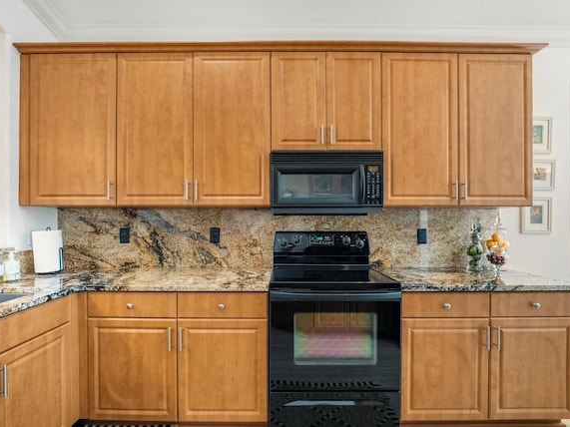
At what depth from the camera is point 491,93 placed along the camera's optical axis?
93.1 inches

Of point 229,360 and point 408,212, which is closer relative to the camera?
point 229,360

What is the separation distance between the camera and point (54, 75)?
2318 mm

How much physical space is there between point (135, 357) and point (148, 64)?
1.78 m

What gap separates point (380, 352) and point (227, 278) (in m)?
0.98

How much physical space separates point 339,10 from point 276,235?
1666 millimetres

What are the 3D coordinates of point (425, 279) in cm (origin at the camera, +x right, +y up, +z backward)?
(83, -39, -218)

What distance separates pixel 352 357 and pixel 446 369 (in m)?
0.53

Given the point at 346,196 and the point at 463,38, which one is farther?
the point at 463,38

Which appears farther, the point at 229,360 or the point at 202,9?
the point at 202,9

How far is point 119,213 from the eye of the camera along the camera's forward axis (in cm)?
265

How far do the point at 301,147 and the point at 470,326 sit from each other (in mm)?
1426

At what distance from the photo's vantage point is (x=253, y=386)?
2.01m

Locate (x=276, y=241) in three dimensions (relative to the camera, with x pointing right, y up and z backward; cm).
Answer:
(-6, -20, -256)

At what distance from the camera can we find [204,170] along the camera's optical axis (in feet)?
7.62

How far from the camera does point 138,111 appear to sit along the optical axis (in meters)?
2.32

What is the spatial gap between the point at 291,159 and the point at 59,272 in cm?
171

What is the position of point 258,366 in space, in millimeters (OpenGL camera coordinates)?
(-149, -844, -2011)

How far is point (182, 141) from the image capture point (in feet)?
7.61

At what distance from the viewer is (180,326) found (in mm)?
2011

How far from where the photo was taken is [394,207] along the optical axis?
7.79 ft
